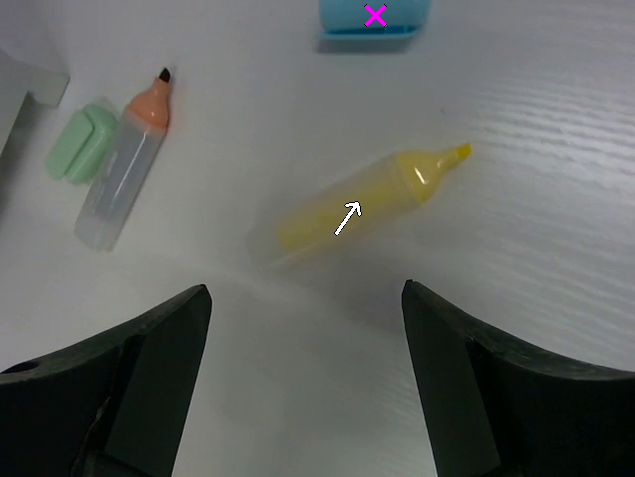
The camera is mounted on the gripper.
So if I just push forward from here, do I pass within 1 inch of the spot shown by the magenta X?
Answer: No.
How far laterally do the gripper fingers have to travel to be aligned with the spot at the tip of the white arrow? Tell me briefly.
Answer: Approximately 0.8 inches right.
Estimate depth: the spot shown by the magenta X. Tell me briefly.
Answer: Roughly 5.8 inches.
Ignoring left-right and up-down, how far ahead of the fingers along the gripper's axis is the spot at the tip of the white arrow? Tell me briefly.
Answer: 1.5 inches more.
